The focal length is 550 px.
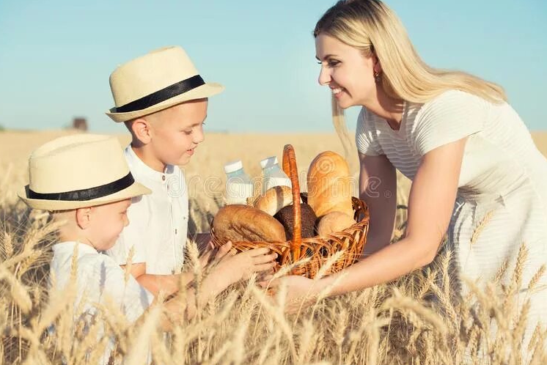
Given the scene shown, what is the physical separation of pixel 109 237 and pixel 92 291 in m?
0.29

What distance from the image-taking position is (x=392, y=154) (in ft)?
8.81

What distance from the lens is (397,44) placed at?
2230 mm

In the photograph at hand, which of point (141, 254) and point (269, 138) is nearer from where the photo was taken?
point (141, 254)

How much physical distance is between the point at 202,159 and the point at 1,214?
4611mm

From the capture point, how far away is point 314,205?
2426mm

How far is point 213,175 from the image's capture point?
5.19 meters

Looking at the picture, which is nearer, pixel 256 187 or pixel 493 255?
pixel 493 255

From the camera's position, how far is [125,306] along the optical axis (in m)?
1.58

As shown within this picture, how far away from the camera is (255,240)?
2102 millimetres

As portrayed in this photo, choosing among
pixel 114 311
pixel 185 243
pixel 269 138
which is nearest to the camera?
pixel 114 311

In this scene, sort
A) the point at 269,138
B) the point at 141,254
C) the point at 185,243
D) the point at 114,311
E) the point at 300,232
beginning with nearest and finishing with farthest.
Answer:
the point at 114,311
the point at 300,232
the point at 141,254
the point at 185,243
the point at 269,138

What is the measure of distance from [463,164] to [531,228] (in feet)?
1.28

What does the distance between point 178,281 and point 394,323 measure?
154 centimetres

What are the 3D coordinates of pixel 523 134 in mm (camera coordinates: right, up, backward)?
(1107, 212, -2411)

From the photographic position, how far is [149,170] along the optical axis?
8.14 ft

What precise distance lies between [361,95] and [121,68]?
3.52ft

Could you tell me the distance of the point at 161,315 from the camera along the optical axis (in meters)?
1.40

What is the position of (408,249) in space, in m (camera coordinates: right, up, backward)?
(0.50, -0.25, -2.02)

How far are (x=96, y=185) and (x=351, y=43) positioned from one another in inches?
45.3

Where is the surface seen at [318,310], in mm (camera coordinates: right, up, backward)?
(186, -527, -2247)

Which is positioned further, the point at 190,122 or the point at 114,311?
the point at 190,122

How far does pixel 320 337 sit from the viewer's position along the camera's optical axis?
1.61 metres
